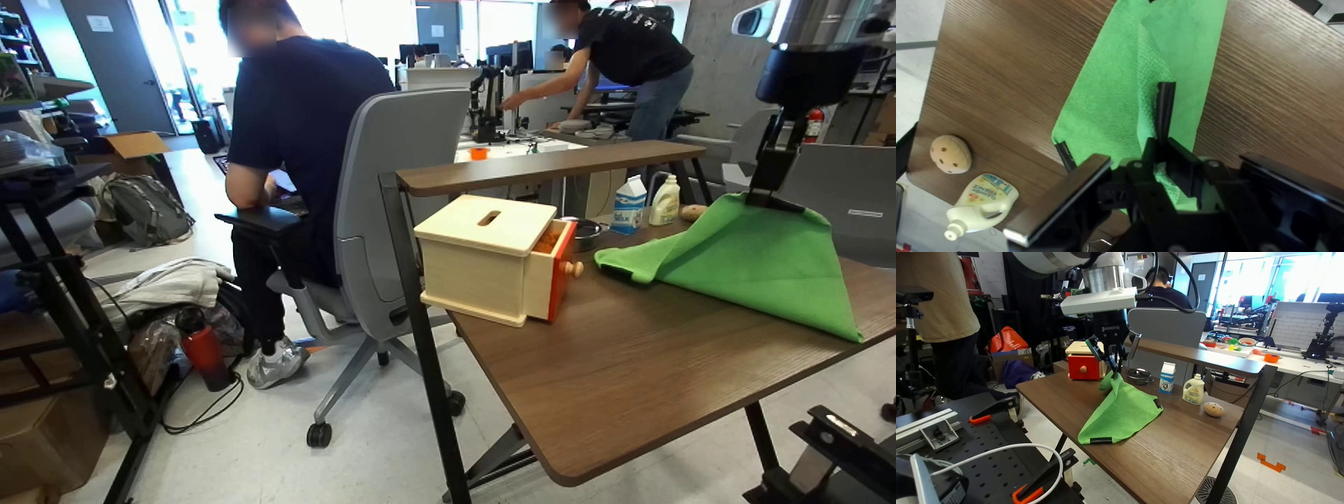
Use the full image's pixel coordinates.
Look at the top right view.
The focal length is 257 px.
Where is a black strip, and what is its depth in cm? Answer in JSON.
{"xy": [1165, 105], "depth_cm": 15.1}
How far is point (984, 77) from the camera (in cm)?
30.1
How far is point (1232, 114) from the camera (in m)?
0.28
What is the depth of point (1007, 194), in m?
0.34
